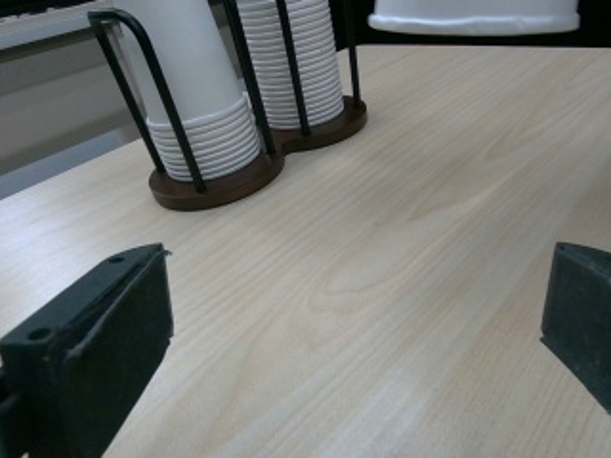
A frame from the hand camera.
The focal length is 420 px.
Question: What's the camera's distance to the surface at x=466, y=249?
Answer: 20.8 cm.

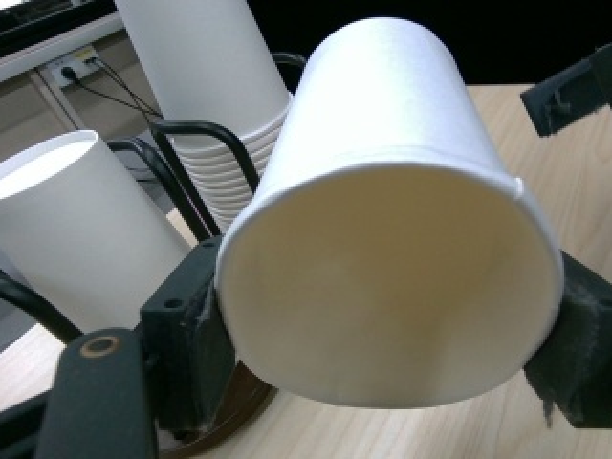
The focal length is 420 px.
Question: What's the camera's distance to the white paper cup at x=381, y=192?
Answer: 5.6 cm.

